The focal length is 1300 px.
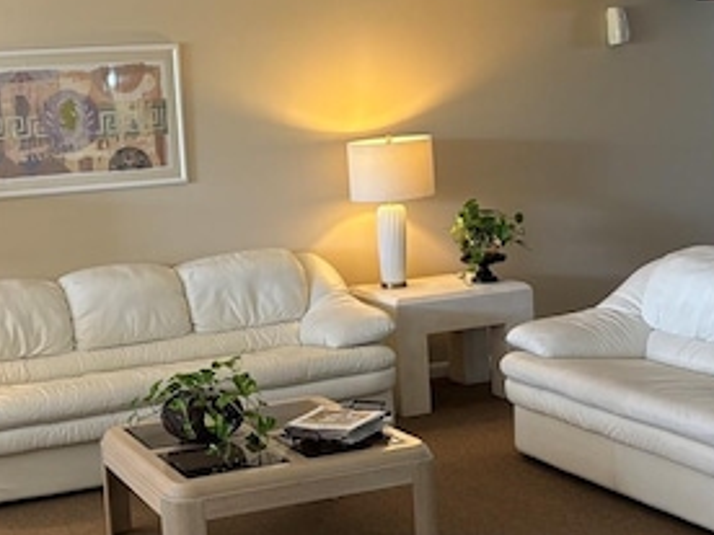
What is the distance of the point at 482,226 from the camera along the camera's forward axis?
6397 millimetres

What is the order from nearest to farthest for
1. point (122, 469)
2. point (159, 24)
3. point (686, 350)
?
point (122, 469), point (686, 350), point (159, 24)

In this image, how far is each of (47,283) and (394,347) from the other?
162 centimetres

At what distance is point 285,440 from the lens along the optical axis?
4.21 metres

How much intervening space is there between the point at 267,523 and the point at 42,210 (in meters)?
2.03

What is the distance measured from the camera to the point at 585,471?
4802mm

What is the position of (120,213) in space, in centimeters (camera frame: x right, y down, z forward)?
(-110, -25, 600)

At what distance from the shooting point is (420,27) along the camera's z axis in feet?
21.9

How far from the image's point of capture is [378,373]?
5.61 m

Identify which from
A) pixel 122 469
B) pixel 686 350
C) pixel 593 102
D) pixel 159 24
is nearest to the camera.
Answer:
pixel 122 469

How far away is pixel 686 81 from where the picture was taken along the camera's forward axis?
24.4 feet

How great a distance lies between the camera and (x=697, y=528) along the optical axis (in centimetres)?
437

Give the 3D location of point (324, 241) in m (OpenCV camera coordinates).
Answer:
(-0.17, -0.13, 6.52)

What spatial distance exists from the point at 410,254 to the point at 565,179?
1010mm

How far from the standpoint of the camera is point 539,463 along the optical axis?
519cm

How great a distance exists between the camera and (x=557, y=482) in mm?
4966

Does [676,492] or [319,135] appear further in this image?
[319,135]

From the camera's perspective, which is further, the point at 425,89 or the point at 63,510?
the point at 425,89

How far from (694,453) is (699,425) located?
0.11 m

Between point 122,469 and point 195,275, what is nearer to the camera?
point 122,469

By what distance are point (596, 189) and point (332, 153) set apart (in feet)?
5.22

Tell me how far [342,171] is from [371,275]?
0.55 meters

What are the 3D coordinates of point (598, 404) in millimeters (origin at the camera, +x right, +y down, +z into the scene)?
(840, 482, 4675)
